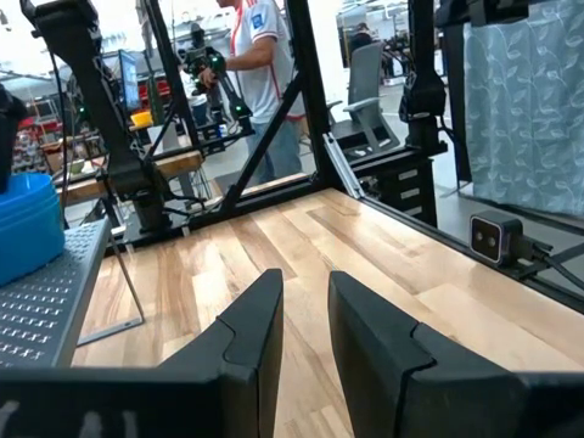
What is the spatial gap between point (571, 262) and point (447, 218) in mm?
915

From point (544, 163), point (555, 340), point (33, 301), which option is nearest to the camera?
point (33, 301)

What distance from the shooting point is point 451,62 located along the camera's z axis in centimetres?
279.0

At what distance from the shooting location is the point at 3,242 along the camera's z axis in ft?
1.020

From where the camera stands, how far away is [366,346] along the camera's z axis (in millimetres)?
75

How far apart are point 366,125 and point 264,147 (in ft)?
8.050

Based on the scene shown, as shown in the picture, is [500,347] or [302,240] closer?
[500,347]

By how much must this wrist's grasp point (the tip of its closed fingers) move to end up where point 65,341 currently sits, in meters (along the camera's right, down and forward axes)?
(-0.137, 0.051, 0.111)

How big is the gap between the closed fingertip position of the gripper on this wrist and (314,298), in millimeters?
365

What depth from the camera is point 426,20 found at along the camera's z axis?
796mm

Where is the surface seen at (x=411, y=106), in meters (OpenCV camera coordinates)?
(0.261, -0.245, 0.871)

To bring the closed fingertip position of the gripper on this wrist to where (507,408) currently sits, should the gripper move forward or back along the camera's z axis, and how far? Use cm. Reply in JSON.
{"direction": "back", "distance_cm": 7.0}

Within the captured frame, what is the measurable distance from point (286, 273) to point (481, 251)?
0.241m

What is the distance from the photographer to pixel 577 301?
372 mm

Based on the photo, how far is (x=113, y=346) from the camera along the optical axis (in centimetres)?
46.0

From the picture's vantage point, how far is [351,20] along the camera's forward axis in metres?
3.697

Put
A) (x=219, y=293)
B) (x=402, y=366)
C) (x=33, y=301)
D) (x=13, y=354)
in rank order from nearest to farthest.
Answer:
1. (x=402, y=366)
2. (x=13, y=354)
3. (x=33, y=301)
4. (x=219, y=293)

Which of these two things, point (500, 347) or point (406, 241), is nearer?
point (500, 347)

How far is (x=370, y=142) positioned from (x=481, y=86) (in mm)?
827

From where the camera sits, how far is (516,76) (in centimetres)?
242.9

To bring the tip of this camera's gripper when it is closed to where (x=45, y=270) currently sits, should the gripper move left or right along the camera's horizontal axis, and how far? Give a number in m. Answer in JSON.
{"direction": "left", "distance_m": 0.221}

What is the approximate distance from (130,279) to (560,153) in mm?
2631

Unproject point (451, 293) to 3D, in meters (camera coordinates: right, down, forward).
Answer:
(0.169, 0.079, 0.421)

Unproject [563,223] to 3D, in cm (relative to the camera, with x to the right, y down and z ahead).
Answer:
(165.5, 2.7, 244.5)

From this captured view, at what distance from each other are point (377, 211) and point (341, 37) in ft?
11.572

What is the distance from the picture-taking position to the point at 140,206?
2.456ft

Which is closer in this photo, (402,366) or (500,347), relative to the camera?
(402,366)
